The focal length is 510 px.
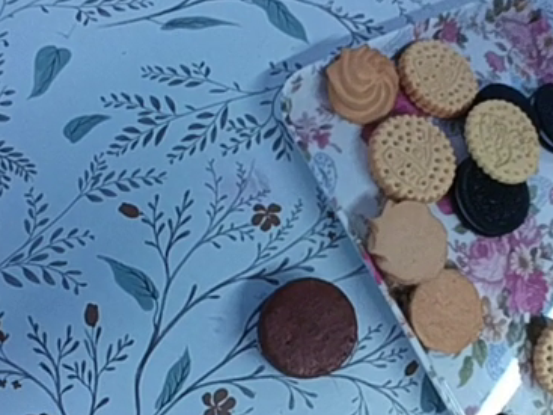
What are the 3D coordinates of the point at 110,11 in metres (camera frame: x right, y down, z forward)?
(-0.089, -0.105, 0.253)

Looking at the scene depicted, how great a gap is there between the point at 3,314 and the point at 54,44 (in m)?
0.138

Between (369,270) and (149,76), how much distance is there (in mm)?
146

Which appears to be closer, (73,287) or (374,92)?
(73,287)

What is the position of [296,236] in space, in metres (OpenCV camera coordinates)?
(0.009, 0.014, 0.243)

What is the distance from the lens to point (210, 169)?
242mm

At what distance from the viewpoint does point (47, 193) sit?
0.728 feet

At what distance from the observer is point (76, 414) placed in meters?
0.200

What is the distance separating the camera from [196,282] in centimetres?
22.7

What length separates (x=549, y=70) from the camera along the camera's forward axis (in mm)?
308

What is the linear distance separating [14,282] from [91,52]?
12.1 centimetres

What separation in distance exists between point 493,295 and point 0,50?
0.290 metres

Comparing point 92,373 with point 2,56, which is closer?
point 92,373

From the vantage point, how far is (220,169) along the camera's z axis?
0.243 meters

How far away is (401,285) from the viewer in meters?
0.244

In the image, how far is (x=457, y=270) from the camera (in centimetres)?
25.2

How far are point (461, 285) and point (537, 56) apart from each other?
0.582ft

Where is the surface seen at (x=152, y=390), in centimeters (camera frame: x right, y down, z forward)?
(-5.4, 8.0, 21.1)

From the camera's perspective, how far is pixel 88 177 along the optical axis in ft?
0.749

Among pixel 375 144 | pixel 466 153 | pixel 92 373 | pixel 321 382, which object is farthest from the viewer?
pixel 466 153

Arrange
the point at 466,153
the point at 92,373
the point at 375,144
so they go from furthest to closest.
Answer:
the point at 466,153, the point at 375,144, the point at 92,373

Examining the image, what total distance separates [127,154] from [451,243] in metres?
0.168

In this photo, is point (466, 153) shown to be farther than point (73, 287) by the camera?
Yes
